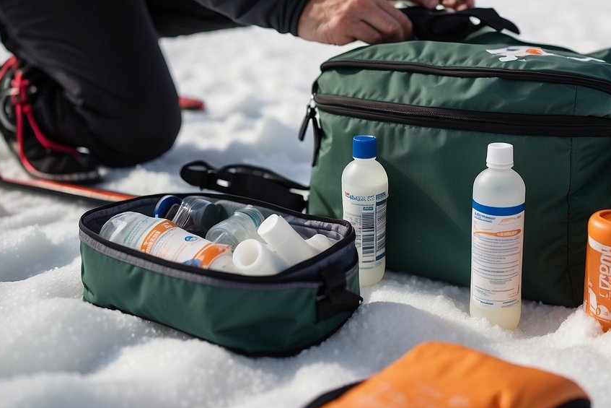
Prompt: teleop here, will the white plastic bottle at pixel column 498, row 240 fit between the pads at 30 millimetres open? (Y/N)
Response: N.

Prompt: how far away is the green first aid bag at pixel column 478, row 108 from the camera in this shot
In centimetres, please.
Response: About 83.2 centimetres.

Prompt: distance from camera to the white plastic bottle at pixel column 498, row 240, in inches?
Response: About 30.7 inches.

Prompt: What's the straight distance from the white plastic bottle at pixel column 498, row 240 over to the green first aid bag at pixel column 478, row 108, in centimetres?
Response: About 13.6 centimetres.

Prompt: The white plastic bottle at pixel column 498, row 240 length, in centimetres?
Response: About 17.1 centimetres.

